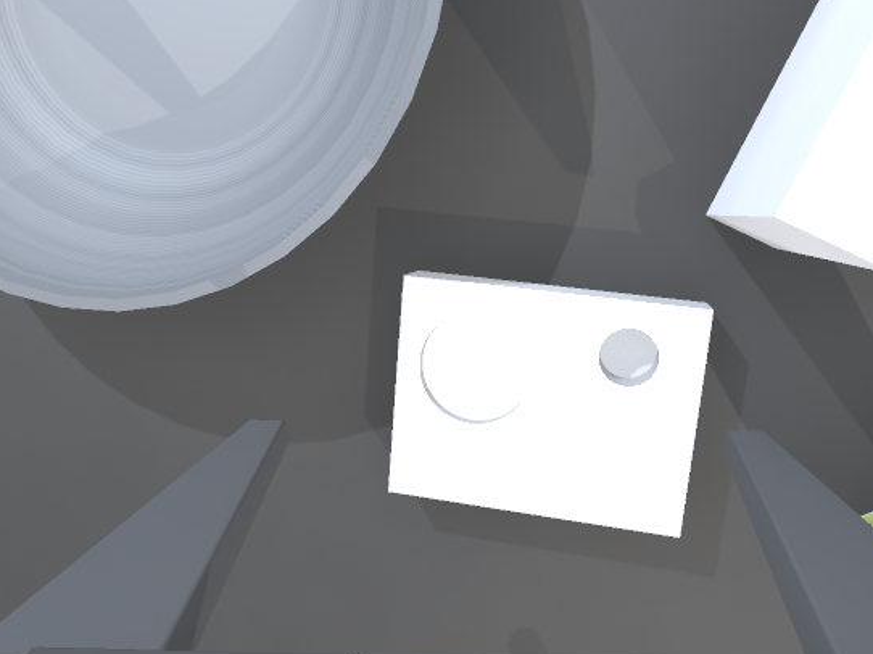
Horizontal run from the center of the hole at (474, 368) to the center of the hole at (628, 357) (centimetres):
4.0 centimeters
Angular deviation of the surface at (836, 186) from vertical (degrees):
90 deg
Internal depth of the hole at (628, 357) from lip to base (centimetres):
1.0 centimeters
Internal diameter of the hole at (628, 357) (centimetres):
1.5 centimeters
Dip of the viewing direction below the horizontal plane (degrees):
73 deg
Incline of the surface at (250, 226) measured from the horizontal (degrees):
47 deg
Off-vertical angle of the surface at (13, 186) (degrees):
47 deg
